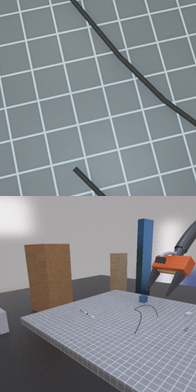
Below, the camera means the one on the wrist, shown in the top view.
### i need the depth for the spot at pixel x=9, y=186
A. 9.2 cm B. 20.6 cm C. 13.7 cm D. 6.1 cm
B

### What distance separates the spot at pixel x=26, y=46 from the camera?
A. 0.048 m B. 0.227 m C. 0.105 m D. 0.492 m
B

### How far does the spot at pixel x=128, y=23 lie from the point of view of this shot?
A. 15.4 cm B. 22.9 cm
B

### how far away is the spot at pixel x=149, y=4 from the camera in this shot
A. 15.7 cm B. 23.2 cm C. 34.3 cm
B

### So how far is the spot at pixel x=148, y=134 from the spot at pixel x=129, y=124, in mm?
12 mm.

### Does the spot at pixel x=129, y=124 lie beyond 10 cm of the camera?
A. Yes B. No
A

